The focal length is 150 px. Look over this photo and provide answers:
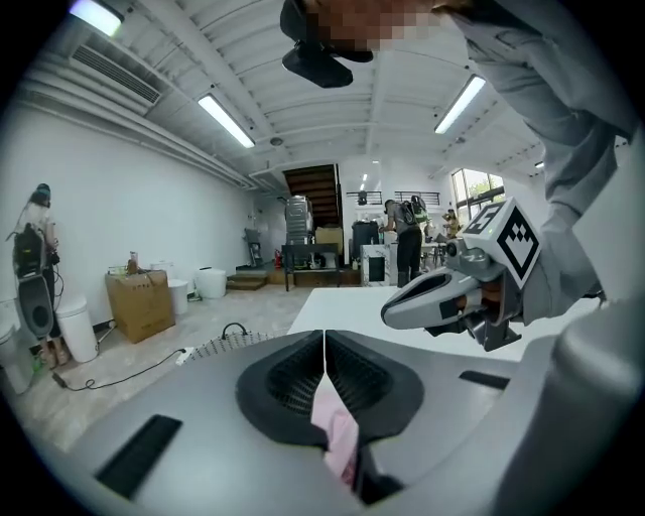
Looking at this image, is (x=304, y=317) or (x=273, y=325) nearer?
(x=304, y=317)

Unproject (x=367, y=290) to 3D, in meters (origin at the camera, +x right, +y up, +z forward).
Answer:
(0.236, -0.178, 0.802)

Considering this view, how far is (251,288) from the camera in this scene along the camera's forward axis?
282.3 cm

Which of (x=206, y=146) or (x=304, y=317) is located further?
(x=206, y=146)

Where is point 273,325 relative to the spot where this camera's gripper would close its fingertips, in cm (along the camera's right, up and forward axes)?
(-54.4, -66.2, 139.7)

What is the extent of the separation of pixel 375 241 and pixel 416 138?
2294 mm

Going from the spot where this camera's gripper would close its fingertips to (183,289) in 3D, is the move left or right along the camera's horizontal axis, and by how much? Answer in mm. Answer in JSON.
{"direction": "left", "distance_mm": 1897}

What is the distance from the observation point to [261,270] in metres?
3.433

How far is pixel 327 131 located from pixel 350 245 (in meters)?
2.343

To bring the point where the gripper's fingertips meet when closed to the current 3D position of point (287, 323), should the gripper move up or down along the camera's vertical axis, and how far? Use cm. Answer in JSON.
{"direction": "down", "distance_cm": 65.2}

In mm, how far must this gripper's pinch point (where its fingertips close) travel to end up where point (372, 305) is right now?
572

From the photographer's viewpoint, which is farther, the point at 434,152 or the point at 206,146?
the point at 434,152

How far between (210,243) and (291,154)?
2.583 meters

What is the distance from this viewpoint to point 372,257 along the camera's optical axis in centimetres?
251.0

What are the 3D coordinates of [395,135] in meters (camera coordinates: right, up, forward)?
(1.375, 2.359, 2.304)

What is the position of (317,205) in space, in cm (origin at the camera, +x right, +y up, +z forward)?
(-17.6, 157.5, 438.1)

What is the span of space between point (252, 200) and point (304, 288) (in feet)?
11.000

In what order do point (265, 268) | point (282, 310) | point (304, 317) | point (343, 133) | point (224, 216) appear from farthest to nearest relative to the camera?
point (265, 268) → point (224, 216) → point (343, 133) → point (282, 310) → point (304, 317)

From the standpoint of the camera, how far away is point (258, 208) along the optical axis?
4657mm

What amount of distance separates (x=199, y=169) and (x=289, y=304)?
10.196ft

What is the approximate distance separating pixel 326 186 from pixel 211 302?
3.657m

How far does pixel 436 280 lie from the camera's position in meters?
0.165

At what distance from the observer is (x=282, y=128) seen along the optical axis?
211.0cm

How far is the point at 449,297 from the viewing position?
0.369ft

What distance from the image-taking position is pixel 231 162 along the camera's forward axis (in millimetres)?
2857

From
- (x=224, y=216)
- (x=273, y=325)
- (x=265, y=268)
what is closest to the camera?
(x=273, y=325)

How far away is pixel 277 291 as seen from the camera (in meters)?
2.745
